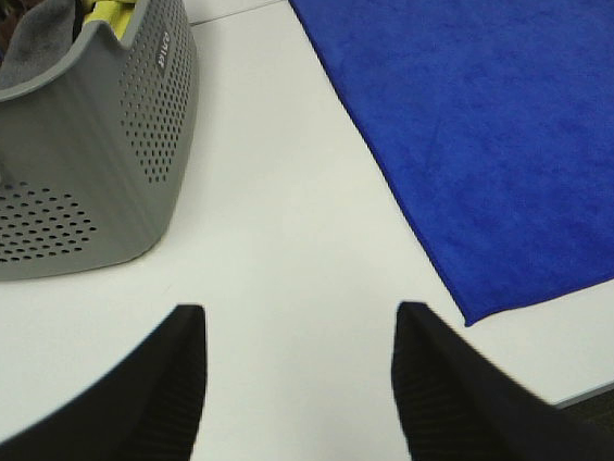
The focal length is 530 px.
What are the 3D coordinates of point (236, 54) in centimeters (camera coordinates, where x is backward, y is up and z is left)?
(-63.3, 21.1, 8.5)

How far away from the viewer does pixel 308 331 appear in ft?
1.32

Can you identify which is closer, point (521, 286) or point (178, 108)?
point (521, 286)

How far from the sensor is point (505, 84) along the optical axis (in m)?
0.53

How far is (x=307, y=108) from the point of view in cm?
55.6

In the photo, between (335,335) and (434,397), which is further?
(335,335)

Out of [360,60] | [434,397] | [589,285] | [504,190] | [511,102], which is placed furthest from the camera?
[360,60]

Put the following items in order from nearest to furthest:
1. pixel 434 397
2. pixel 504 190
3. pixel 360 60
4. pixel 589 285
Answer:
pixel 434 397
pixel 589 285
pixel 504 190
pixel 360 60

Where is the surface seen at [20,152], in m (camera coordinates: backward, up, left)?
(-0.340, 0.050, 0.183)

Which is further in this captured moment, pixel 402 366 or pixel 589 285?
pixel 589 285

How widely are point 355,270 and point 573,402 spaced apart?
0.554ft

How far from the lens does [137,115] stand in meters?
0.41

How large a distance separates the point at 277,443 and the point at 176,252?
18.4 centimetres

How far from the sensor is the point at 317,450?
351 millimetres

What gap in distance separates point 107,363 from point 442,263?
265 mm

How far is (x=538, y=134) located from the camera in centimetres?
48.7

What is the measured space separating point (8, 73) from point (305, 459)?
40.5 centimetres

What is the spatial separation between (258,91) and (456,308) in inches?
12.76

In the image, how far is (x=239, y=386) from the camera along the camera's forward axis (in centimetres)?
38.3

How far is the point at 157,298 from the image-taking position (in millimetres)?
437

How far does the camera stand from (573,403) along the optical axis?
0.35m

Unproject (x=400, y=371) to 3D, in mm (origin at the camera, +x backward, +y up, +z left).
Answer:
(-116, -30, -20)

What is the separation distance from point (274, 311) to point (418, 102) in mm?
261
